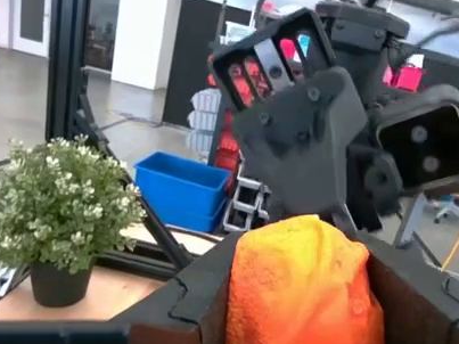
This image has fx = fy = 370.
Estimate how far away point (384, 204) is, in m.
0.202
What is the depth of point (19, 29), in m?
5.162
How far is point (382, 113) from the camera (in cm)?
20.4
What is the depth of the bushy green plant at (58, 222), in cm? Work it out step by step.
Actual span: about 14.2 cm
Opposite edges: (52, 142), (62, 268)
Apparent span = sqrt((62 - 52)^2 + (268 - 142)^2) = 126 px
Distance = focal length * actual span / apparent span = 370 * 14.2 / 126 = 41.7 cm
